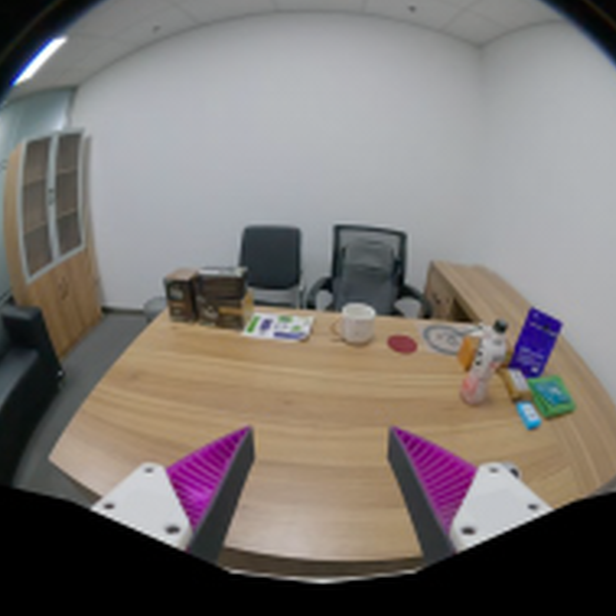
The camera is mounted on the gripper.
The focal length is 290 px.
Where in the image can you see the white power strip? I can't answer that: there isn't a white power strip in the photo.
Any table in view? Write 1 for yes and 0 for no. 1
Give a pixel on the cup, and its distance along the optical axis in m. x=356, y=324, 0.73 metres
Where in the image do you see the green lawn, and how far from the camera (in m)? This photo doesn't show any green lawn.
